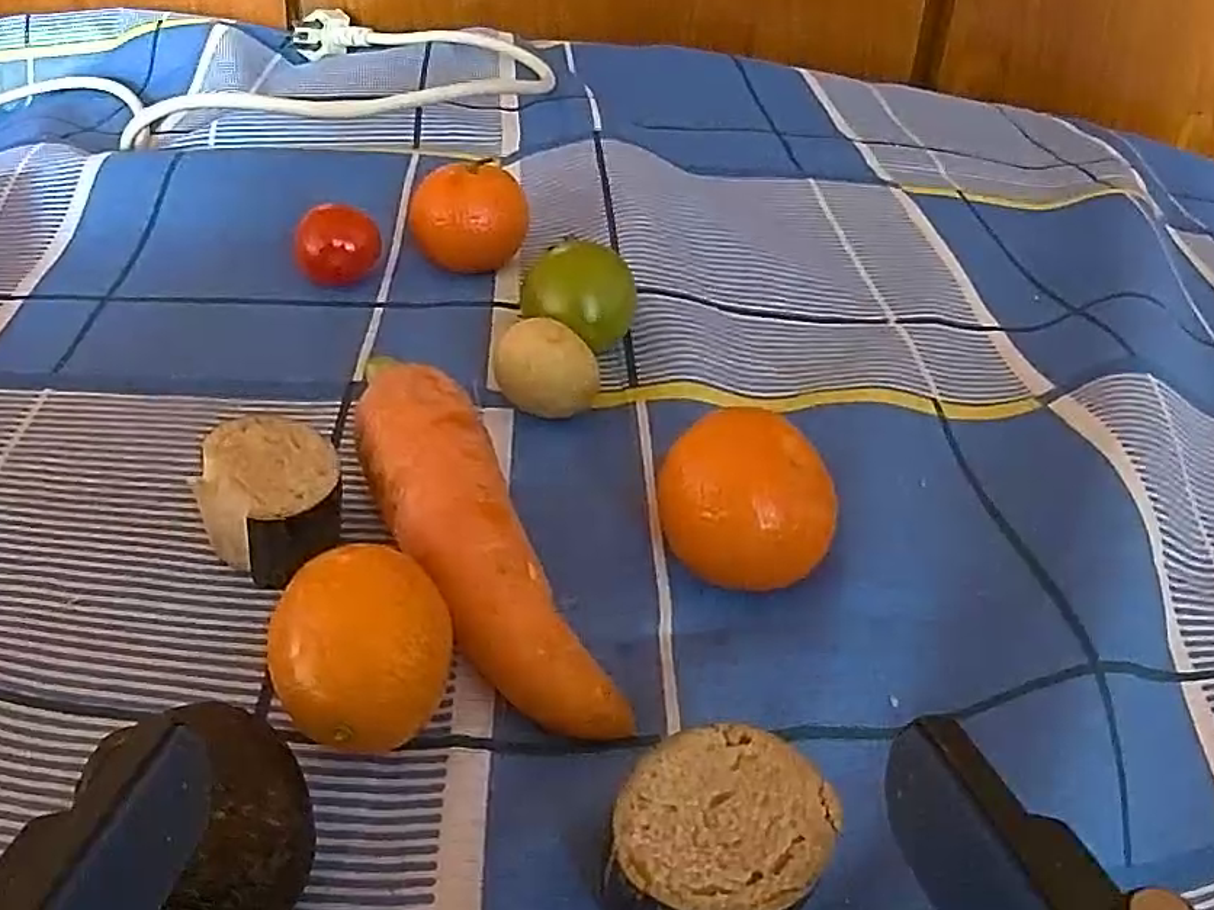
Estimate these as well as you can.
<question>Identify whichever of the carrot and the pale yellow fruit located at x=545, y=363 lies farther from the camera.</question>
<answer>The pale yellow fruit.</answer>
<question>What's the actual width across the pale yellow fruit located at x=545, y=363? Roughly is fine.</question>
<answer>Approximately 3 centimetres.</answer>
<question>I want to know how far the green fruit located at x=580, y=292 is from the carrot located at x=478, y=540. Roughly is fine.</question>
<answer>Approximately 10 centimetres.</answer>
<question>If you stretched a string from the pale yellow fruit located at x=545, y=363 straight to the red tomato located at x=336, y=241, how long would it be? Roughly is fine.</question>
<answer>Approximately 9 centimetres.</answer>
